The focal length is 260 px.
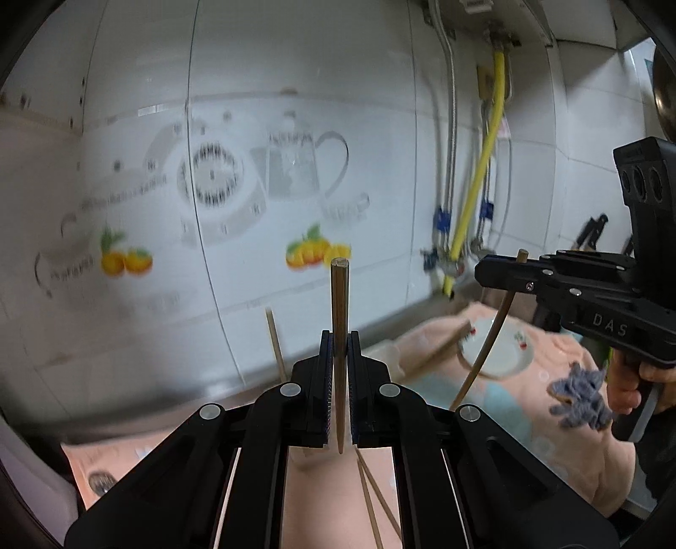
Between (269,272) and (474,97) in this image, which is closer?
(269,272)

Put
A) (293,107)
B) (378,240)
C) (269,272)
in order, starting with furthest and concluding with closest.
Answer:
(378,240) → (269,272) → (293,107)

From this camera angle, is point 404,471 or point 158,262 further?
point 158,262

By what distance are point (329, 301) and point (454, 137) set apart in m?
0.328

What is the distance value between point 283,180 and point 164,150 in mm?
142

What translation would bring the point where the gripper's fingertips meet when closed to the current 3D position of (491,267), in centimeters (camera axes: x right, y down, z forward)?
(9.2, -3.8, 1.0)

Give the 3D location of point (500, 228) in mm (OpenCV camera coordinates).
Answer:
(416, -115, 578)

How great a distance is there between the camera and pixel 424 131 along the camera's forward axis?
0.371 meters

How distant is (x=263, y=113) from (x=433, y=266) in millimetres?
399

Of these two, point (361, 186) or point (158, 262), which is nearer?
point (158, 262)

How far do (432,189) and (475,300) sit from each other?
356 millimetres

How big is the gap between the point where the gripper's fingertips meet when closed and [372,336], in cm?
31.7

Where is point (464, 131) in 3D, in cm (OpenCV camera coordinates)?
(24.7, -28.4, 42.3)

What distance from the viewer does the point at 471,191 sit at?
428 mm

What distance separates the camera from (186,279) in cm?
25.8

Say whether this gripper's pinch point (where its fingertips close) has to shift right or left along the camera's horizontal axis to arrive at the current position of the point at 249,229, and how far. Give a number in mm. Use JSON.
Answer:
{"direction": "left", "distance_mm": 104}

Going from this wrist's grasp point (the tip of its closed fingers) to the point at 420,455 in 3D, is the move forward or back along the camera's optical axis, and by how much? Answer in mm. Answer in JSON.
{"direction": "back", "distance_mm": 79}

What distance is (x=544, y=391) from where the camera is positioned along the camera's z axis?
1.212 ft

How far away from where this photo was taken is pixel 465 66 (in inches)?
14.54

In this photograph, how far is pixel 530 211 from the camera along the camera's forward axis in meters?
0.494

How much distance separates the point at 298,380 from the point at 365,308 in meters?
0.353

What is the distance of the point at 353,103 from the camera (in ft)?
0.949

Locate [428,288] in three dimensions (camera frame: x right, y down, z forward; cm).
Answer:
(18.4, 3.2, 52.4)

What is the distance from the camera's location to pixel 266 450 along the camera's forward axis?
5.3 cm

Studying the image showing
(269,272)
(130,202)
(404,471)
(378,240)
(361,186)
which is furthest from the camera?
(378,240)

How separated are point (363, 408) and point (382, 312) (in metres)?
0.399

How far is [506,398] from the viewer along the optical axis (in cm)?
38.4
